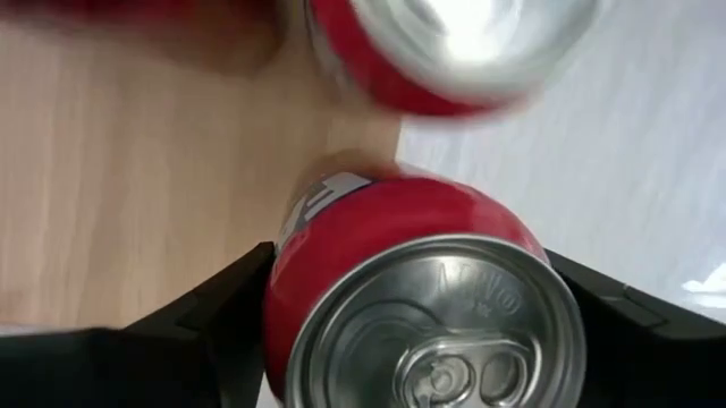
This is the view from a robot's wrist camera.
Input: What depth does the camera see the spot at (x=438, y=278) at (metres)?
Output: ~0.066 m
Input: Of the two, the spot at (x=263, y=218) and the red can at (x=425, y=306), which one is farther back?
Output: the spot at (x=263, y=218)
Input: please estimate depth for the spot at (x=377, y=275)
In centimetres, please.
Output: ~6.4 cm
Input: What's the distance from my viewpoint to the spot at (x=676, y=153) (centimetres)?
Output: ~26.3 cm
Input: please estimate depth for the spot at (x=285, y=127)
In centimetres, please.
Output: ~18.3 cm
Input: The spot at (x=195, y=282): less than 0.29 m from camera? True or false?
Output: true
